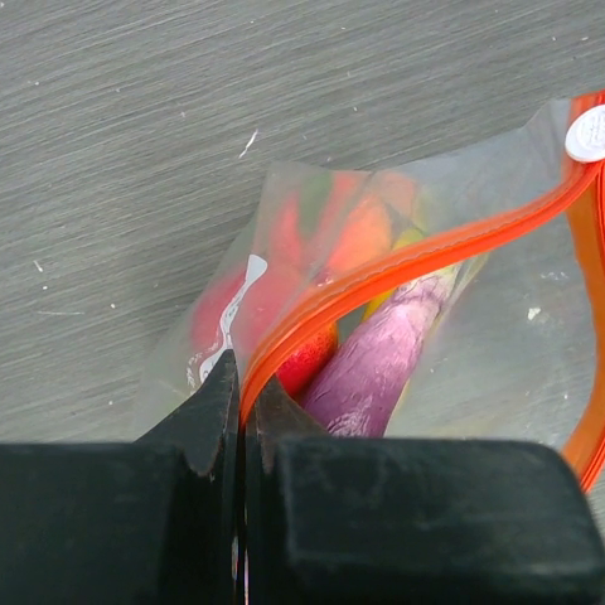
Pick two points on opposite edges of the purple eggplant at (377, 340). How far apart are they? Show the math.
Real span ≈ 3.1 cm
Edges: (355, 329), (417, 360)
Span in pixels = sqrt((417 - 355)^2 + (360 - 329)^2) = 69 px
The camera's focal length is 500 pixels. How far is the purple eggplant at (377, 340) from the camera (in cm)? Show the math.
Distance from the camera = focal length * real span / span in pixels = 500 * 3.1 / 69 = 22.5 cm
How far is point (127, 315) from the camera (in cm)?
37.3
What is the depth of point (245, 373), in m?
0.12
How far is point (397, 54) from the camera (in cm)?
36.5
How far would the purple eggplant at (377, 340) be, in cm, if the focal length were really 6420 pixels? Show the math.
Distance from the camera = focal length * real span / span in pixels = 6420 * 3.1 / 69 = 288.4 cm
